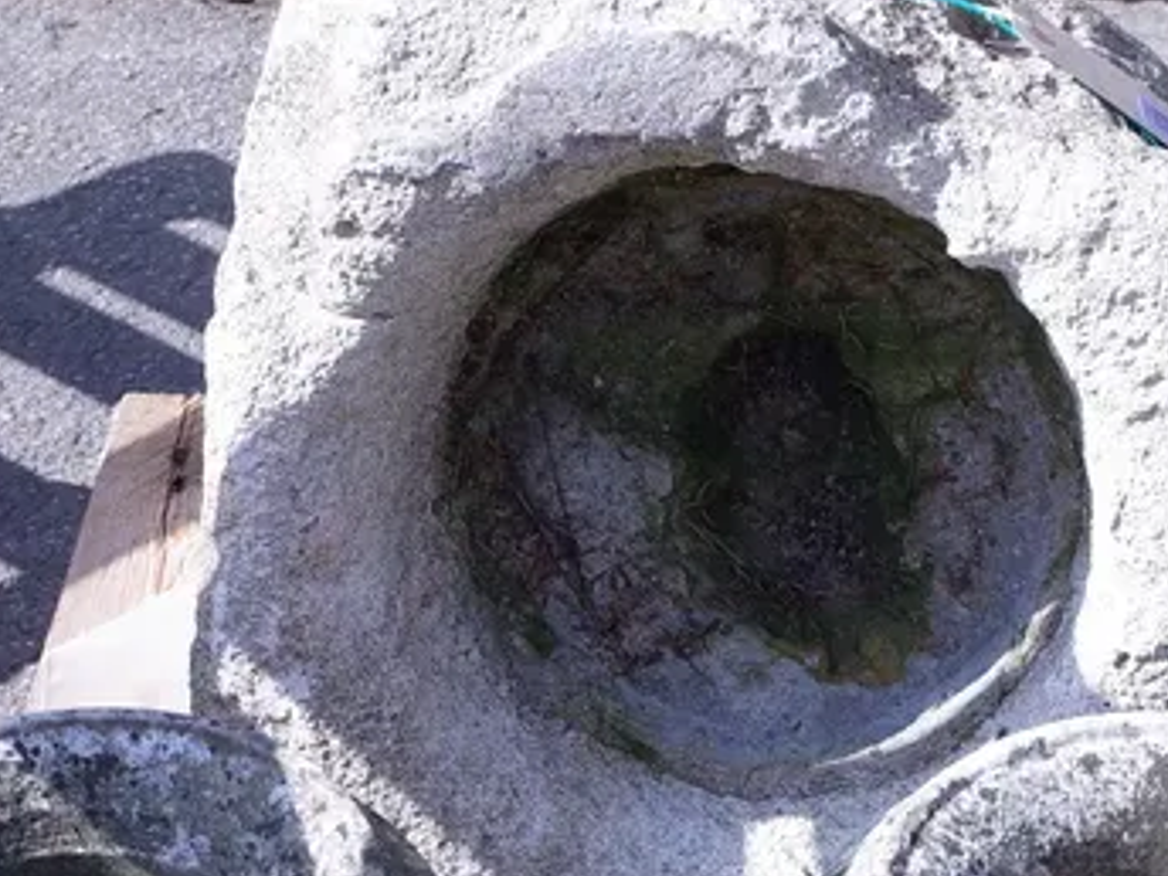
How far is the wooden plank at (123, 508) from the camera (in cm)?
351.0
